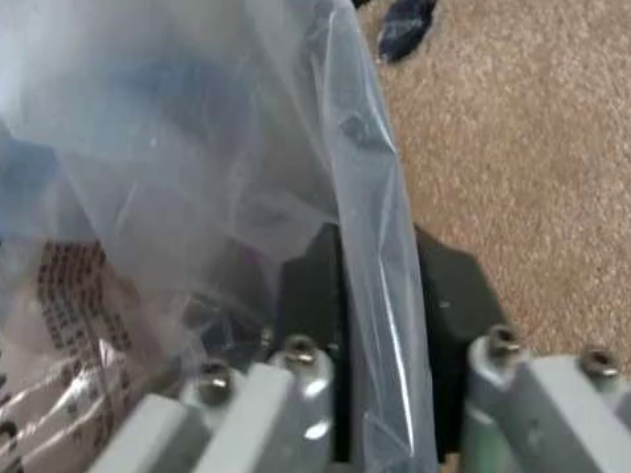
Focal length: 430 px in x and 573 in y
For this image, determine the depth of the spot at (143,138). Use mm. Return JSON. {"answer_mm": 164}
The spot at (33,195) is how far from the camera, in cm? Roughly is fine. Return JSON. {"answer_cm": 17}
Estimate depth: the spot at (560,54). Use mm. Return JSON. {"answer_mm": 317}
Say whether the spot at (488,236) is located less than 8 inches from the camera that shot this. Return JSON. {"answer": false}
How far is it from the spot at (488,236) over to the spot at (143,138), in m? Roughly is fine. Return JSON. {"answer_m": 0.24}
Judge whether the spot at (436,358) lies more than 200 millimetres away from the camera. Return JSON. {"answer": false}
